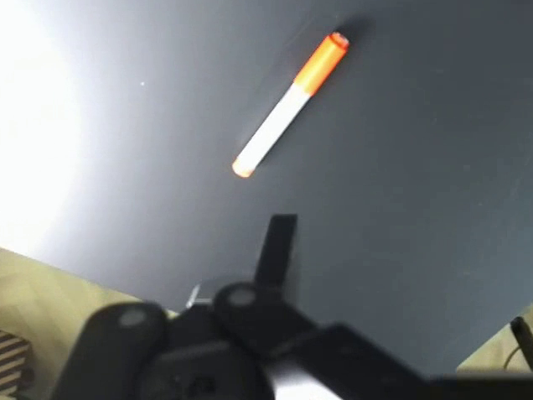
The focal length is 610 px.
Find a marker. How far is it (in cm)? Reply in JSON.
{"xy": [328, 53], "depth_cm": 44.6}
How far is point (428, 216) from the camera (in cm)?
58.0
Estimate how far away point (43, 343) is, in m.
1.541
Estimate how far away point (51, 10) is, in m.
0.414
